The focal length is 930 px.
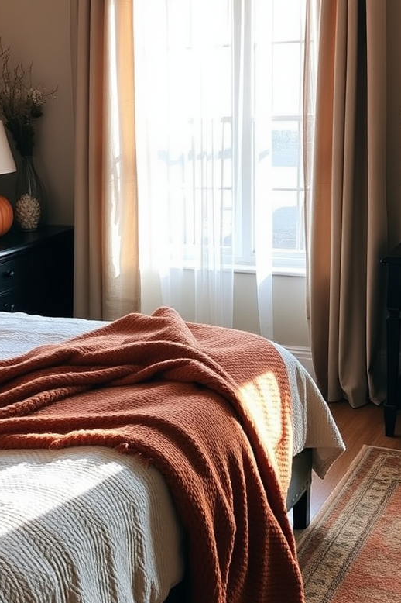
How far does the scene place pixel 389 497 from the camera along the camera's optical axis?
11.1 feet

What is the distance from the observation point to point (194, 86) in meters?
4.45

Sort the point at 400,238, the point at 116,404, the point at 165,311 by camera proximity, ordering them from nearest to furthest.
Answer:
the point at 116,404, the point at 165,311, the point at 400,238

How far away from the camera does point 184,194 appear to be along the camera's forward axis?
457cm

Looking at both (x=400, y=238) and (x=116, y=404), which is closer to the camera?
(x=116, y=404)

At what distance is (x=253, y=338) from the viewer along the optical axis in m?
2.94

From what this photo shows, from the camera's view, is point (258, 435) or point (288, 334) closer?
point (258, 435)

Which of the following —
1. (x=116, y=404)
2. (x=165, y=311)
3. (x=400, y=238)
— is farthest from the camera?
(x=400, y=238)

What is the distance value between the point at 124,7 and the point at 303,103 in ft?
3.37

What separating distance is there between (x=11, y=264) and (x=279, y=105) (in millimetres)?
1463

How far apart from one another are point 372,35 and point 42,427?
2550 millimetres

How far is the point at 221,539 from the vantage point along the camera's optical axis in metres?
2.18

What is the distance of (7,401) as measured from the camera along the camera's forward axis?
2.34 metres

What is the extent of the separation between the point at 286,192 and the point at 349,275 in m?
0.53

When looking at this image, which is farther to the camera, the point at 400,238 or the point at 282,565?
the point at 400,238

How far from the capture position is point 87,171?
4665 millimetres

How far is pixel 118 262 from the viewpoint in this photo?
4723 millimetres

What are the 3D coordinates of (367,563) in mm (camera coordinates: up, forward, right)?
(-811, 2894, 517)

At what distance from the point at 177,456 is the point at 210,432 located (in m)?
0.16

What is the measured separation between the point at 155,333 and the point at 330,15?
80.3 inches

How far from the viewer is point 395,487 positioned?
345 centimetres

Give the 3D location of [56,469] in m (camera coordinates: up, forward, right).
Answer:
(-0.36, 2.00, -0.31)

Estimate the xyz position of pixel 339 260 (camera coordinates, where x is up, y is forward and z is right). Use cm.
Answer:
(18, 421, 62)
